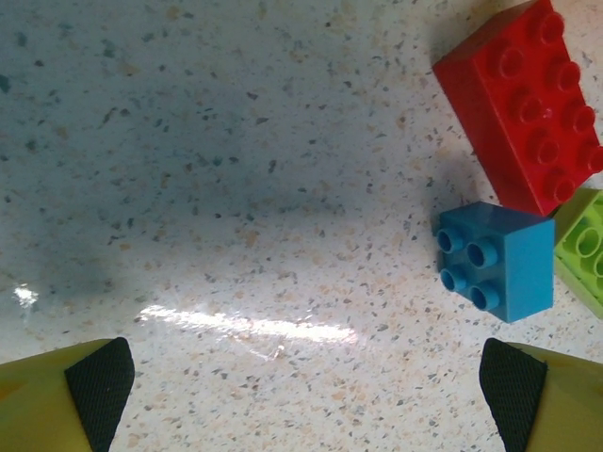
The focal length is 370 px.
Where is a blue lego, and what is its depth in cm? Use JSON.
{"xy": [497, 249], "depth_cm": 11.4}
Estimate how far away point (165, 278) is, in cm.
11.6
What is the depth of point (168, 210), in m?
0.111
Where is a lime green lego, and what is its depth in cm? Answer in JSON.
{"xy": [578, 218], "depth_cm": 14.1}
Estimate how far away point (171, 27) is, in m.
0.099
